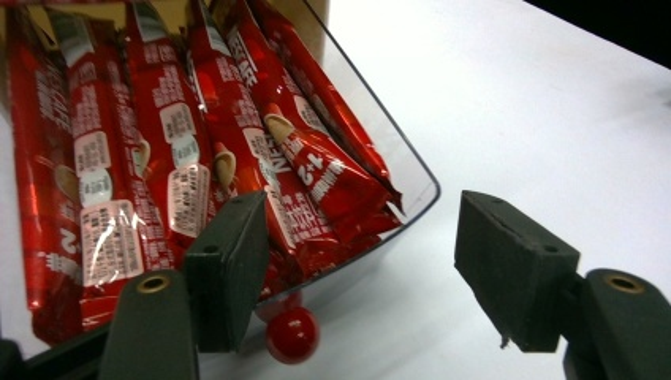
camera to the surface at (293,208) distance pls
[centimeters]

approx. 11.1 centimeters

Is there a small red knob in view? Yes or no?

yes

